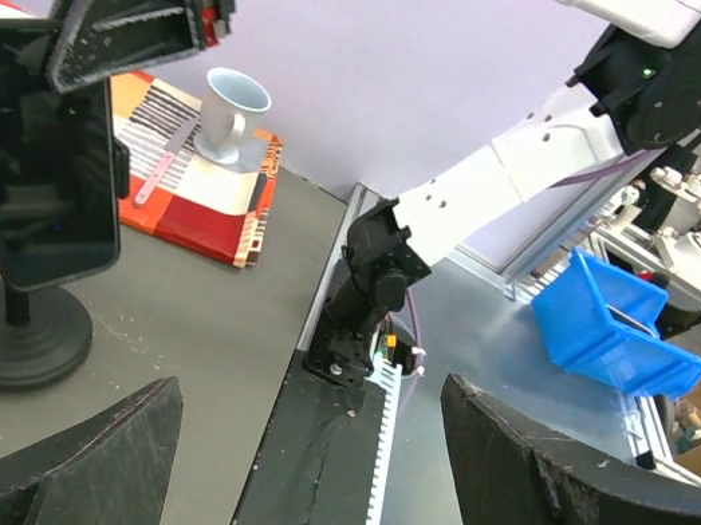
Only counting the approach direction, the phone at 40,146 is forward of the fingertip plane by 17cm.
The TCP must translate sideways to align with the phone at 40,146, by 14cm left.
